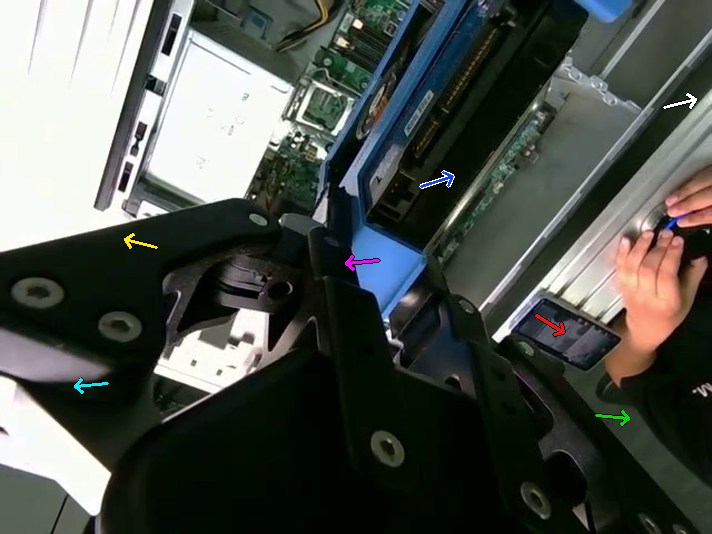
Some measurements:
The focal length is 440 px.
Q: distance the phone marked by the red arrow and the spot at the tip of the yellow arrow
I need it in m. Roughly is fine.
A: about 0.65 metres
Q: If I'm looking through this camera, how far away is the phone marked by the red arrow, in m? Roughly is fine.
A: about 0.62 metres
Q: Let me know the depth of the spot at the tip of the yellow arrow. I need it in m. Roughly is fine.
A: about 0.08 metres
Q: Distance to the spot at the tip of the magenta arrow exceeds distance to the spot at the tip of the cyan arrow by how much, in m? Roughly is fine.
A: about 0.05 metres
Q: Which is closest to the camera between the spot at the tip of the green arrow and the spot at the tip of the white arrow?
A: the spot at the tip of the white arrow
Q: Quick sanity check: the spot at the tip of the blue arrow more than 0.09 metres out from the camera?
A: yes
